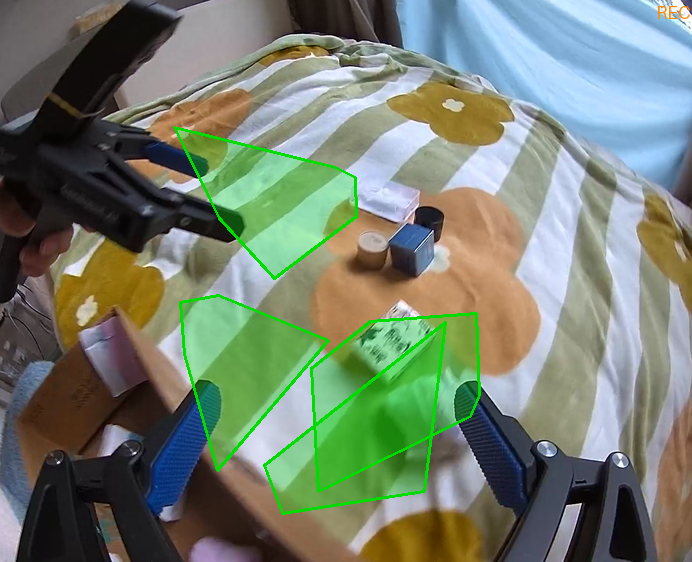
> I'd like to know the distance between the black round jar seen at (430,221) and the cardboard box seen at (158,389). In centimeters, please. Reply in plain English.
Approximately 30.5 centimetres.
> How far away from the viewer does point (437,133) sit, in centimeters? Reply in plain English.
Its depth is about 46.8 centimetres.
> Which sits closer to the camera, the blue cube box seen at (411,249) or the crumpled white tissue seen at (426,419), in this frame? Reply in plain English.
That would be the crumpled white tissue.
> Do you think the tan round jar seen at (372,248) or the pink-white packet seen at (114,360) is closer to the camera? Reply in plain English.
The pink-white packet is closest.
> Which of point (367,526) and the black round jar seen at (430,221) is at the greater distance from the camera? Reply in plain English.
That's the black round jar seen at (430,221).
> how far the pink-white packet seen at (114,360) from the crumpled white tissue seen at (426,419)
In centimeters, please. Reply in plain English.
Best guess: 27.5 centimetres.
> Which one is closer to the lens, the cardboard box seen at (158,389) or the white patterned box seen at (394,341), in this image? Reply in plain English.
The cardboard box is closer.
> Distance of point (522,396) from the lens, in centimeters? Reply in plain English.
Approximately 21.5 centimetres.
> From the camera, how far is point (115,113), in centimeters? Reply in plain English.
It's roughly 45.6 centimetres from the lens.
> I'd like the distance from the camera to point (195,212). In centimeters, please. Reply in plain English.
Around 13.2 centimetres.
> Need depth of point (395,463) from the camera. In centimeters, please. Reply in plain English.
Point (395,463) sits about 21.1 centimetres away.
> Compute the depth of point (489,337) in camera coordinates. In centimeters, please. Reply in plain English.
The depth is 25.9 centimetres.
